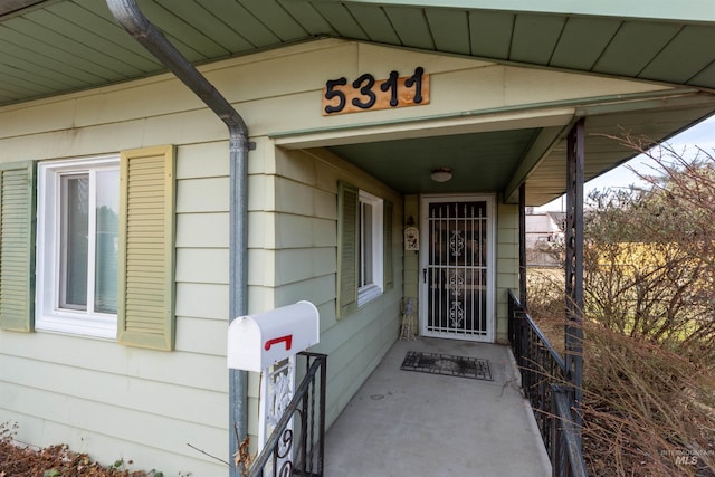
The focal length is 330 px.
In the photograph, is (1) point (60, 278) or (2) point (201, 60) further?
(1) point (60, 278)

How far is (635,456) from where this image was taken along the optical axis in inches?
61.6

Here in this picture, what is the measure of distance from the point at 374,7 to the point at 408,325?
4187mm

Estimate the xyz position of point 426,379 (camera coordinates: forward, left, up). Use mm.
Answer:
(3387, -701, -1436)

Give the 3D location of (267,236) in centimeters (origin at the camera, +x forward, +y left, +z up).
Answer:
(187, 51, 1)

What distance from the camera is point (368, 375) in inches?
135

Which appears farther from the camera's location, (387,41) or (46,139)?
(46,139)

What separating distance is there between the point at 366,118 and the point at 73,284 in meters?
2.51

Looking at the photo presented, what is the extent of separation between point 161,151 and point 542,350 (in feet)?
9.41

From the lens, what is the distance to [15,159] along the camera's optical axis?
8.35 feet

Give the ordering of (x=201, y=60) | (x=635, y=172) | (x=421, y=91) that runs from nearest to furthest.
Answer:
(x=635, y=172) < (x=421, y=91) < (x=201, y=60)

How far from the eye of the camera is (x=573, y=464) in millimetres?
1286

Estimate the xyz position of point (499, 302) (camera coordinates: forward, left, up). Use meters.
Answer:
(4.66, -2.00, -0.89)

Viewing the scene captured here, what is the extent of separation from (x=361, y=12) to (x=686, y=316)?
2411 millimetres

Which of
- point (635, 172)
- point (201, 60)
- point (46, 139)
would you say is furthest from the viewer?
point (46, 139)

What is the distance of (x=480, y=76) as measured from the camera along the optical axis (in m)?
1.54

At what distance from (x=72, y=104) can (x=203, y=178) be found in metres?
1.31

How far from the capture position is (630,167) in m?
1.36

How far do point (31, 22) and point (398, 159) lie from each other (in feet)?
7.63

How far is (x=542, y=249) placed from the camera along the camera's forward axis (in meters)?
3.20

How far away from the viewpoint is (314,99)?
183 cm

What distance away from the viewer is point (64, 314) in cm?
243
